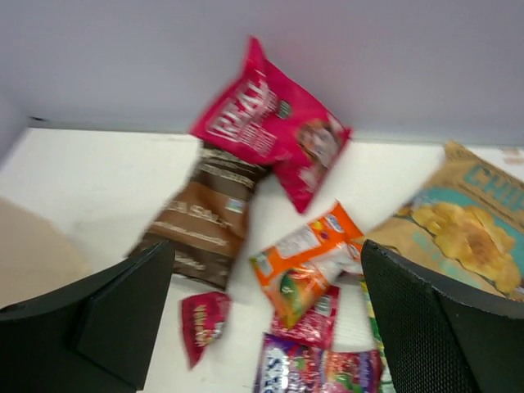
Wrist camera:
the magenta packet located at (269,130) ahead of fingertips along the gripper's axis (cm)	32.7
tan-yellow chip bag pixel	(462,225)
